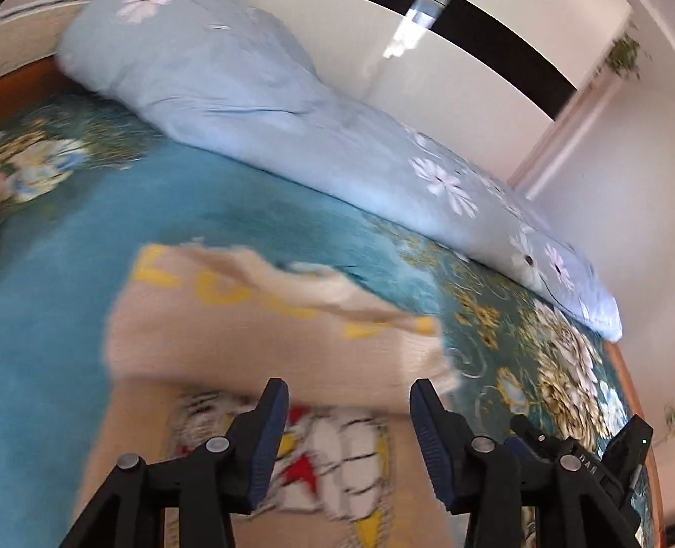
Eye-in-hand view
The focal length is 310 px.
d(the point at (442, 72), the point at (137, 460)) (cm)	183
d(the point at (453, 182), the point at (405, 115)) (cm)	99
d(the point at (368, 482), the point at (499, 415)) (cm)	25
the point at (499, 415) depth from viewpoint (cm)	36
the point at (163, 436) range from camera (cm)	19
